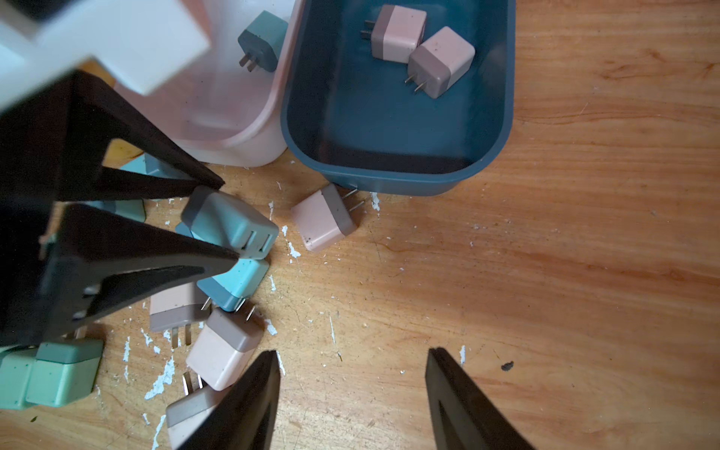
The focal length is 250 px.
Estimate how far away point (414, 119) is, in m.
0.247
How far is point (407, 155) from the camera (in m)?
0.239
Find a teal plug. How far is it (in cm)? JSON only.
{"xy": [66, 364], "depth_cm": 21.6}
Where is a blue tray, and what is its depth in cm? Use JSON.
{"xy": [383, 139], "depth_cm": 24.7}
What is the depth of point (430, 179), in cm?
16.4
